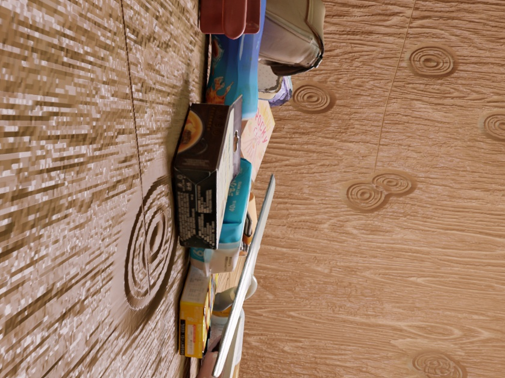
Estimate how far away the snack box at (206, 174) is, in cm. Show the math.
Edges: (208, 103), (203, 248)
Real size ≈ 15.2 cm
Apparent size = √((208 - 203)² + (248 - 103)²) = 145 px
Focal length ≈ 550 px
Distance = focal length · real size / apparent size = 550 · 15.2 / 145 = 57.7 cm
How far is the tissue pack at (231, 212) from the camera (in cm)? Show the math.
Edges: (251, 163), (193, 266)
Real size ≈ 14.4 cm
Apparent size = √((251 - 193)² + (266 - 163)²) = 118 px
Distance = focal length · real size / apparent size = 550 · 14.4 / 118 = 67.1 cm
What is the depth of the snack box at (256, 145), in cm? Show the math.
Edges: (259, 99), (252, 181)
Real size ≈ 13.5 cm
Apparent size = √((259 - 252)² + (181 - 99)²) = 82 px
Distance = focal length · real size / apparent size = 550 · 13.5 / 82 = 90.5 cm
